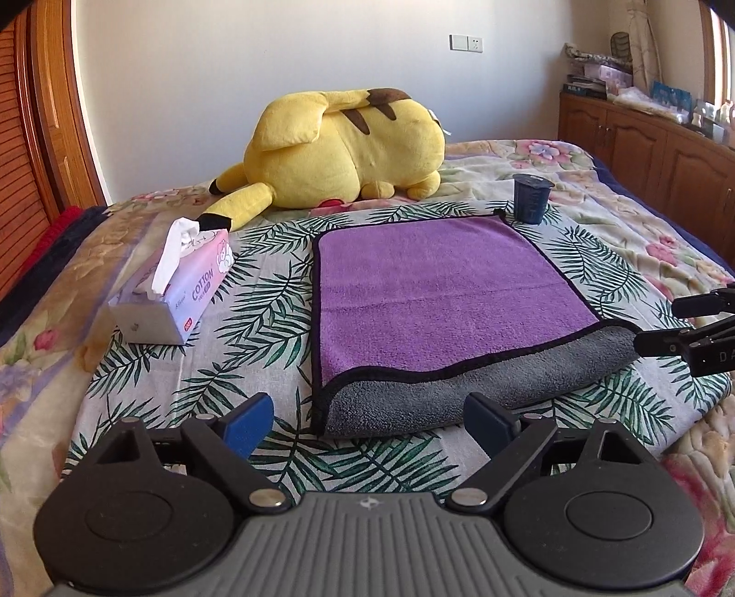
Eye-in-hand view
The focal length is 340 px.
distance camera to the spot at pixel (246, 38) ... 103.6 cm.
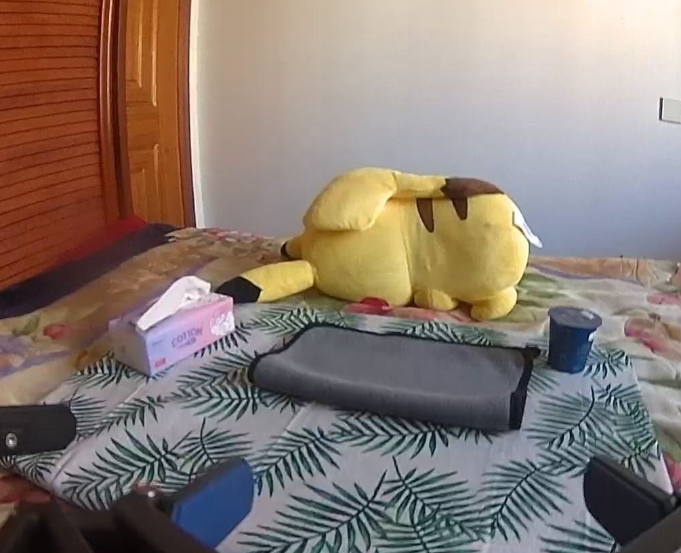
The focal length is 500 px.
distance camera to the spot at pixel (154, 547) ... 6.8 cm.
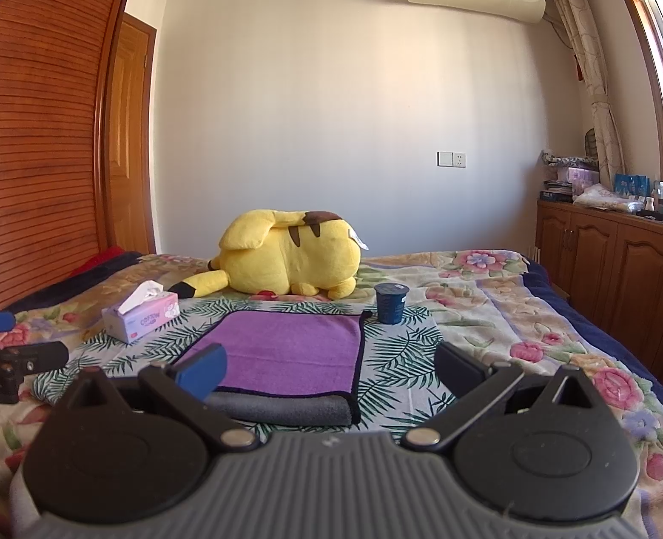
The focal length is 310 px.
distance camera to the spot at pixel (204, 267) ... 102.3 cm.
